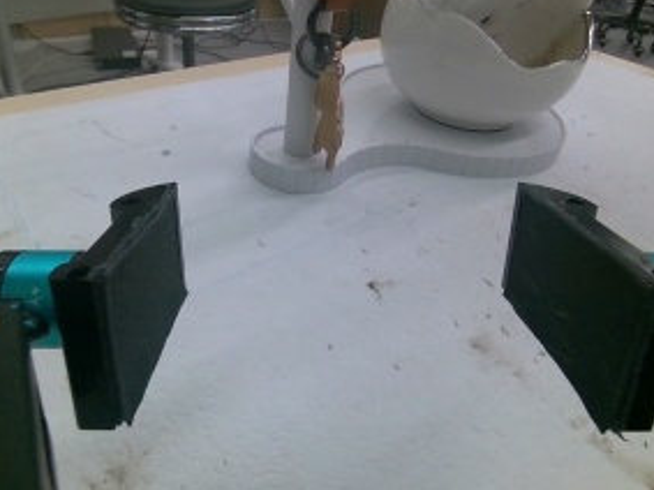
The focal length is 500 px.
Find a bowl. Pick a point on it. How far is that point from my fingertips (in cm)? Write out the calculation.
Where the fingertips would meet: at (343, 246), depth ~ 11.4 cm
Bowl: at (491, 49), depth ~ 28.3 cm
Forward = object depth - fingertip depth = 28.3 - 11.4 = 16.9 cm
Right of the fingertips ~ 9.8 cm
Down from the fingertips ~ -10.0 cm
Total distance = sqrt(forward**2 + right**2 + down**2) = sqrt(16.9**2 + 9.8**2 + (-10.0)**2) = 21.9 cm
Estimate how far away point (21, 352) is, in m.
0.061
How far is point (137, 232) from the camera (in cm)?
8.6
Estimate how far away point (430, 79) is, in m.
0.315
